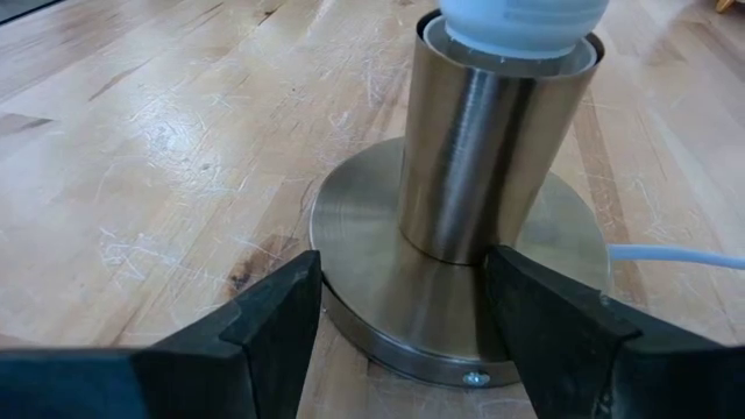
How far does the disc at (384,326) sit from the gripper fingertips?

I estimate 0.019 metres.

